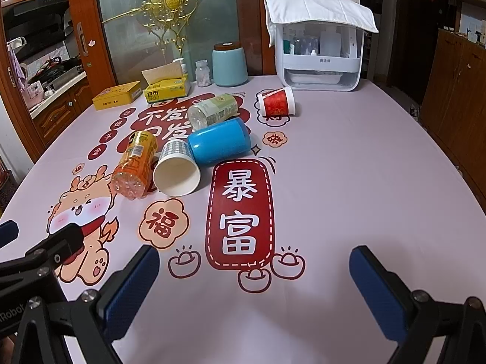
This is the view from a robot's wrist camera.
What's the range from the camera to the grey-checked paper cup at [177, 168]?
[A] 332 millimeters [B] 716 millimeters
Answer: A
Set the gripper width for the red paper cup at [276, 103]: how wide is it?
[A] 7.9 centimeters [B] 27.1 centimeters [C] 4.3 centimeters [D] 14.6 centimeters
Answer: A
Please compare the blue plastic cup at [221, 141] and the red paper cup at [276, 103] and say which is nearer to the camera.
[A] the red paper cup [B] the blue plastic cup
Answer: B
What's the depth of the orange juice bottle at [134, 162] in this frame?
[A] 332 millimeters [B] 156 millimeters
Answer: A
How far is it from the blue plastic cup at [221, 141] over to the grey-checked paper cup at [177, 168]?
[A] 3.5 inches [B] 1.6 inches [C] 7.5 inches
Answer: A
